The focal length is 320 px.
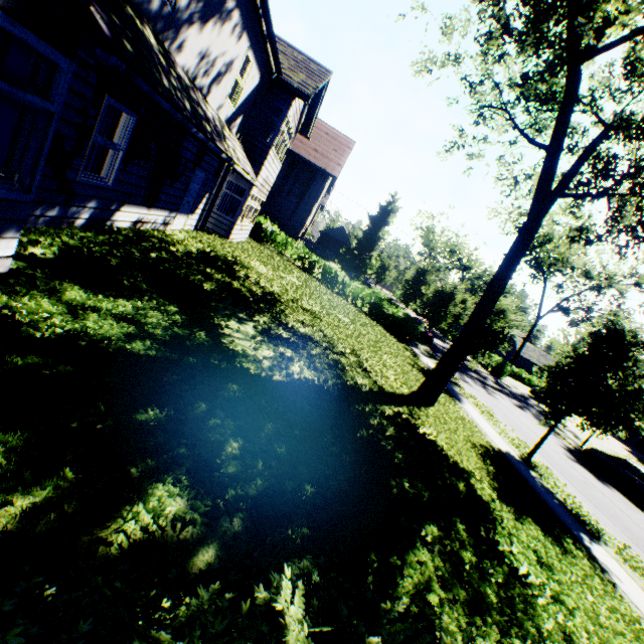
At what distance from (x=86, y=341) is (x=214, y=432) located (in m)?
1.89

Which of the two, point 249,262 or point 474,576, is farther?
point 249,262

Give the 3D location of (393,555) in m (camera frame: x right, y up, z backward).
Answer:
(0.77, -2.50, -3.44)

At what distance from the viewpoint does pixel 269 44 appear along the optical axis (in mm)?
10484

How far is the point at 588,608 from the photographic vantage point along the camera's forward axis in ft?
19.4

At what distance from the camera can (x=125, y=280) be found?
5.76 metres

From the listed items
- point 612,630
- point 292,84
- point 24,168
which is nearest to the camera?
point 24,168

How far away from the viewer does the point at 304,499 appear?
11.6 ft

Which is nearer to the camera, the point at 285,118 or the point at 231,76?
the point at 231,76

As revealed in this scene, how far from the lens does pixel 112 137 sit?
6.72m

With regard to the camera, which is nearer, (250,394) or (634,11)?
(250,394)

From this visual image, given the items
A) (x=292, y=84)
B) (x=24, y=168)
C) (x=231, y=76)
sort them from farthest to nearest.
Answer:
(x=292, y=84) > (x=231, y=76) > (x=24, y=168)

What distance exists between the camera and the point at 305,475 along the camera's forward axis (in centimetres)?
392

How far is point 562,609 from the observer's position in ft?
16.9

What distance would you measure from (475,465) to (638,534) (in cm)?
950

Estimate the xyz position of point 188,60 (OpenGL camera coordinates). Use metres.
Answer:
(-3.03, 5.94, -7.32)

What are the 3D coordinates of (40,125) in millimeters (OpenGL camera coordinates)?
(-3103, 2170, -3553)

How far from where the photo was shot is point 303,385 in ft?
20.1

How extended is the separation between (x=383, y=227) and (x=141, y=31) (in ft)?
151

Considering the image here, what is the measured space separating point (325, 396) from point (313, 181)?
2349 cm

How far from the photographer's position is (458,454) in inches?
353

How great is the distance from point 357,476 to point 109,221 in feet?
25.2

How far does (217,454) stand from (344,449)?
7.50 feet
